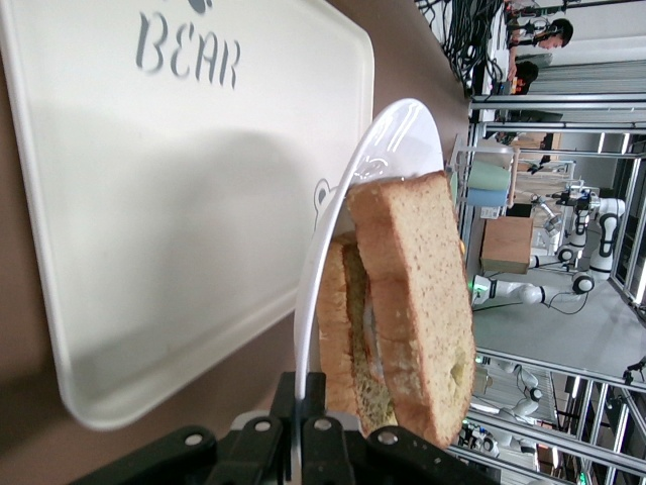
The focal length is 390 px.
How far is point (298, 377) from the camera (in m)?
0.138
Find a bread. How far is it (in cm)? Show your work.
Position in the image: (405, 219)
Endpoints: (395, 180), (450, 443)
Span in pixels = √((450 − 395)² + (443 − 180)²) = 269 px
Real span ≈ 14.7 cm
Depth = focal length × real span / span in pixels = 390 × 14.7 / 269 = 21.3 cm
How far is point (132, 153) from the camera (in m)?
0.200
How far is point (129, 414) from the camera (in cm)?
20.7
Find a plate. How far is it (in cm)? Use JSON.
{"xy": [400, 146], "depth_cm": 23.1}
